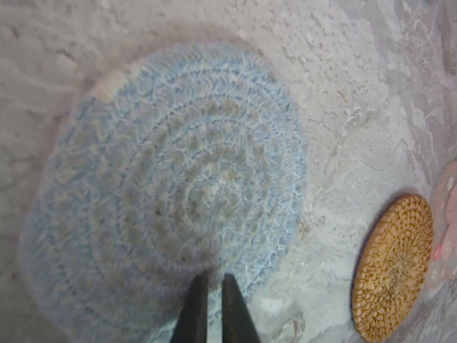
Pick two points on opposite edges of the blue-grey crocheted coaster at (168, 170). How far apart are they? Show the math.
Real span ≈ 11.3 cm
Edge pixels: (18, 256), (303, 128)
Span in the image = √((303 - 18)² + (256 - 128)²) = 312 px
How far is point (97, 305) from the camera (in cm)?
8.2
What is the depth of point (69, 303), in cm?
7.8
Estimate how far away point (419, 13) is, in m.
0.165
